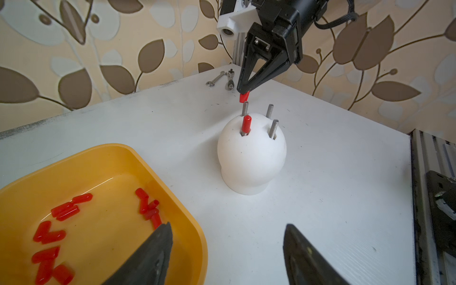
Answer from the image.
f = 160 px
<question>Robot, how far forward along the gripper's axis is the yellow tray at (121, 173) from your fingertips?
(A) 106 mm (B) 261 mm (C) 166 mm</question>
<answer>C</answer>
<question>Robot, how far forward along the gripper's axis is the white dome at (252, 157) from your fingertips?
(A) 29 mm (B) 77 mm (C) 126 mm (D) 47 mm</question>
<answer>C</answer>
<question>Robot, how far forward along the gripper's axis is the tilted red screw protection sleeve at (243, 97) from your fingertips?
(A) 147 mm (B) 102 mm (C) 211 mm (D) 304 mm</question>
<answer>C</answer>
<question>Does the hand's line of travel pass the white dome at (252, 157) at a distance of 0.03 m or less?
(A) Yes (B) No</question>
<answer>B</answer>
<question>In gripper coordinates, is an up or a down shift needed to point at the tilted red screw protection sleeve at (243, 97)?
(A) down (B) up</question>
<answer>B</answer>
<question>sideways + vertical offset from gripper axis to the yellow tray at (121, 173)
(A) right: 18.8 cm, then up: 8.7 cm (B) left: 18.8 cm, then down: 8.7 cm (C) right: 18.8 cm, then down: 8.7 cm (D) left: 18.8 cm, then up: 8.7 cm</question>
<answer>B</answer>
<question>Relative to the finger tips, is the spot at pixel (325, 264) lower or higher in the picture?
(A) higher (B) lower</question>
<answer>B</answer>
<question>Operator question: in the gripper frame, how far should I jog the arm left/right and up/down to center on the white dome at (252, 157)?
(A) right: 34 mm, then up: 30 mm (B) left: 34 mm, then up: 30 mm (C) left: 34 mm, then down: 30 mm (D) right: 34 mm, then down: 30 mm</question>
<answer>D</answer>
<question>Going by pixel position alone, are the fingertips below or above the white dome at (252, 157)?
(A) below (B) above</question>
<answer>A</answer>
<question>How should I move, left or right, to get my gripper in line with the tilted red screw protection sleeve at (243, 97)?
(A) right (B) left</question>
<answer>A</answer>
